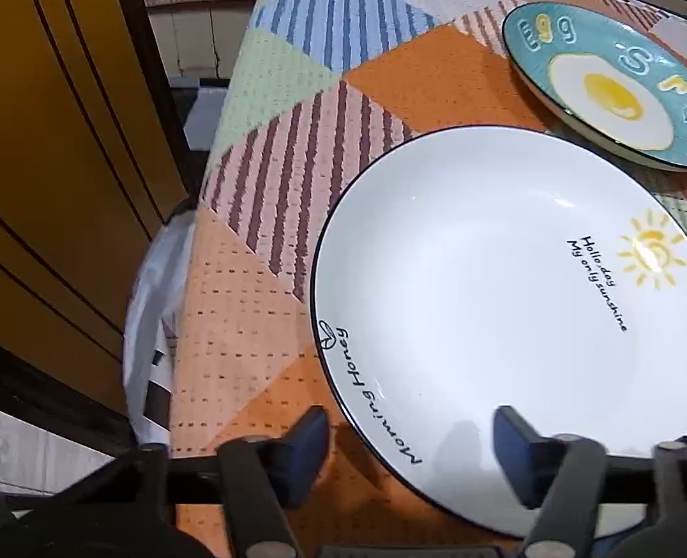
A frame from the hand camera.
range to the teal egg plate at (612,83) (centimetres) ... 31.6
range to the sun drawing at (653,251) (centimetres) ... 21.8
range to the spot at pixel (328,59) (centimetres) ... 30.7
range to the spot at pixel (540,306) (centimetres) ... 21.8
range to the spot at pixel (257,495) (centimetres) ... 7.8
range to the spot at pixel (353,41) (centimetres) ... 32.0
